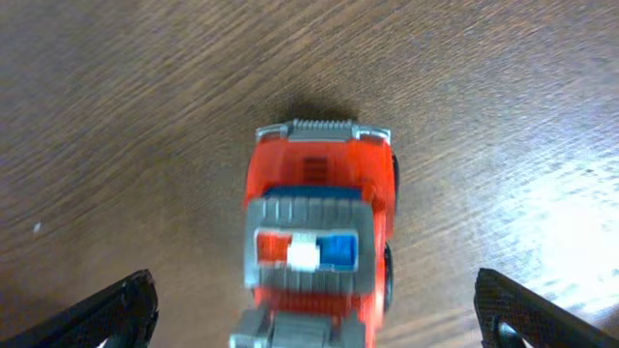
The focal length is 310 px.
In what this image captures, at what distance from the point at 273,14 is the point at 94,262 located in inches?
6.96

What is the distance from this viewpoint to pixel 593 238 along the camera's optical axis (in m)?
0.145

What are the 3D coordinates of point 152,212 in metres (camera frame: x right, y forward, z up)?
(-0.086, 0.175, -0.022)

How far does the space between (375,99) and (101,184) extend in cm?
15.6

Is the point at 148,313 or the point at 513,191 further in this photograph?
the point at 513,191

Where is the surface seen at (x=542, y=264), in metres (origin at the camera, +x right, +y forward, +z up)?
(0.115, 0.151, -0.045)

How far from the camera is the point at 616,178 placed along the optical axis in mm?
138

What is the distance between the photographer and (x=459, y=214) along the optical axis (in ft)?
0.496

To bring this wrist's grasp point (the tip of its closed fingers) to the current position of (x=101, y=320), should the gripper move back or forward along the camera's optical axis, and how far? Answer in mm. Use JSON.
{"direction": "back", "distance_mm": 24}

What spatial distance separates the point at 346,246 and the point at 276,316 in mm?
29

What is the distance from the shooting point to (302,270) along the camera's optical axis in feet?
0.292

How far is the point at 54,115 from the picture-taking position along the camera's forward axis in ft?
0.557

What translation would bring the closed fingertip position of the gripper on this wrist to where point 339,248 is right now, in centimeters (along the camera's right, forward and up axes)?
(0.9, -0.7, 1.4)

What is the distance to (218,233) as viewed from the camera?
172mm

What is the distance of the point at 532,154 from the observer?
0.140 metres

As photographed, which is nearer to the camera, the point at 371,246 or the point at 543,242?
the point at 371,246

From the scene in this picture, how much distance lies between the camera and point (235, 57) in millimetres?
149

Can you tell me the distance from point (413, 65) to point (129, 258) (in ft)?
0.615

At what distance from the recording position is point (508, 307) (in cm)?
7.9

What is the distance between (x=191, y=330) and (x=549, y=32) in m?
0.239

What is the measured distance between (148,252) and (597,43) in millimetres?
240

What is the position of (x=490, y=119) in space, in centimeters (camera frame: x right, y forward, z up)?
(8.2, 13.9, 2.4)

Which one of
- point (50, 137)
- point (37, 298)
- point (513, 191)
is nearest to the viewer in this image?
point (513, 191)

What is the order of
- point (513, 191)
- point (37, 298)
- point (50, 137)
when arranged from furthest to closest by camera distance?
point (37, 298)
point (50, 137)
point (513, 191)

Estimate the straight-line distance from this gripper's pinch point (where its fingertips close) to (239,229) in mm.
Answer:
83

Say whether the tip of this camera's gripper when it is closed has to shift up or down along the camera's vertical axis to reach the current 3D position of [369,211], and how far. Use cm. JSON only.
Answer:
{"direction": "up", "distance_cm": 2.4}

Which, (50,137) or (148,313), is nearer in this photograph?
(148,313)
